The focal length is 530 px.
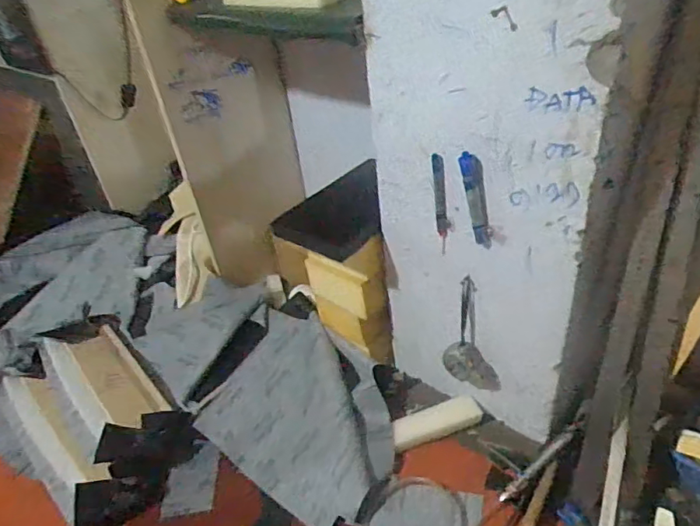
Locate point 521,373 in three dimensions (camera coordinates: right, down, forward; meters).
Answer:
(0.284, 0.184, 0.880)

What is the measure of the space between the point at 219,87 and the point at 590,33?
876mm

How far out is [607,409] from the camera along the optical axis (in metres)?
0.79

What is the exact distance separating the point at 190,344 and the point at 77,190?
1.42m

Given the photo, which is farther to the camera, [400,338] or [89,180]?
[89,180]

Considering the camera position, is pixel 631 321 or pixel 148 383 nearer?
pixel 631 321

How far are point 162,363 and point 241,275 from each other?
304 millimetres

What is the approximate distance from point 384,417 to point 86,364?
756 millimetres

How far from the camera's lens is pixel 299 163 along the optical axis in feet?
4.61

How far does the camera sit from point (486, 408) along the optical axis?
959mm

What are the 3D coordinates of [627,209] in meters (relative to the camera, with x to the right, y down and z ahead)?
(0.354, -0.068, 0.678)

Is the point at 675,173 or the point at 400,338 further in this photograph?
the point at 400,338

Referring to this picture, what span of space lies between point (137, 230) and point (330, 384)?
796 mm

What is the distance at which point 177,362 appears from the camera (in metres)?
1.15

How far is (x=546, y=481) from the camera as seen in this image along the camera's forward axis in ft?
2.68

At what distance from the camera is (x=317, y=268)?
1026mm

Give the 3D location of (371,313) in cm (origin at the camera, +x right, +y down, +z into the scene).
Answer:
(4.1, 9.5, 100.9)

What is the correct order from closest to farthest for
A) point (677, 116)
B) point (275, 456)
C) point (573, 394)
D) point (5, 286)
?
point (677, 116) < point (573, 394) < point (275, 456) < point (5, 286)

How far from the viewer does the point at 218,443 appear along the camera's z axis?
1018mm

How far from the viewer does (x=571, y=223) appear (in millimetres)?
672

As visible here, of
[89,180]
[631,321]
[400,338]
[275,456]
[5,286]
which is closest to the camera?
[631,321]

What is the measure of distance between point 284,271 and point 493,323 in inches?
28.68

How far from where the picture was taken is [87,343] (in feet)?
4.27
